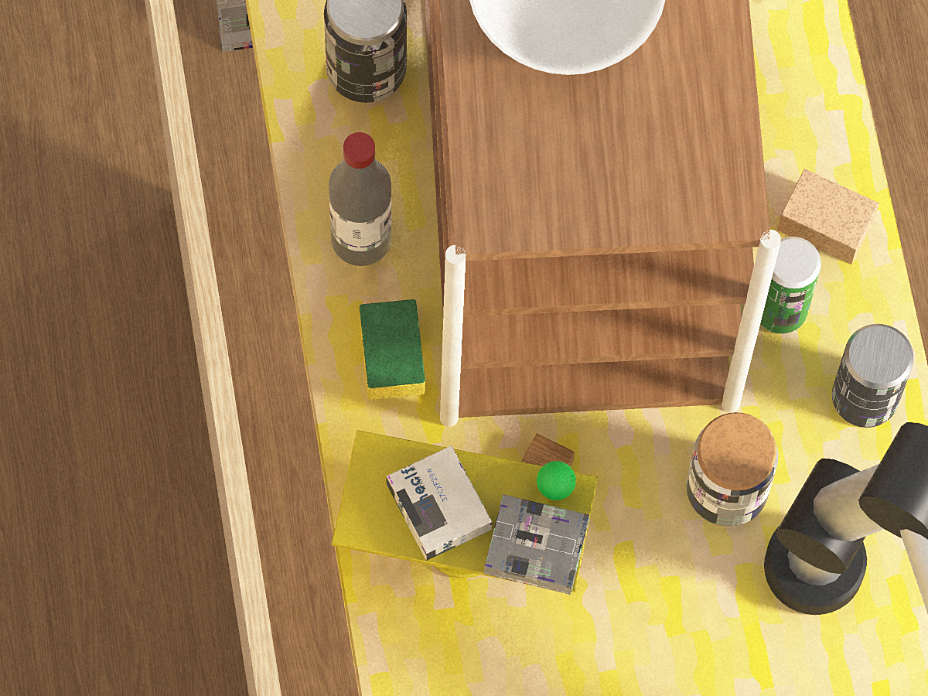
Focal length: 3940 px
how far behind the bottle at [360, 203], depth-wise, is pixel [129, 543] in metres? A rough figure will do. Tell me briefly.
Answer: 1.0 metres behind.
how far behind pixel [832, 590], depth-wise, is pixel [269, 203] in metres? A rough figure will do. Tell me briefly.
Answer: 1.1 metres behind.
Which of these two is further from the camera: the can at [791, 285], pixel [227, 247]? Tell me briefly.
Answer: Pixel [227, 247] is farther.
